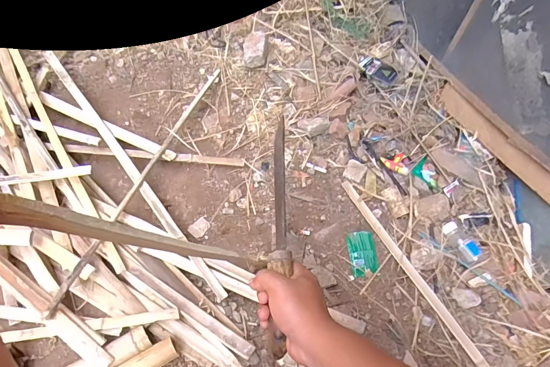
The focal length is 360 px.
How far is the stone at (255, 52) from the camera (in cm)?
100.8
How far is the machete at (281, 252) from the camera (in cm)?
47.7
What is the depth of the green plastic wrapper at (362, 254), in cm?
76.5
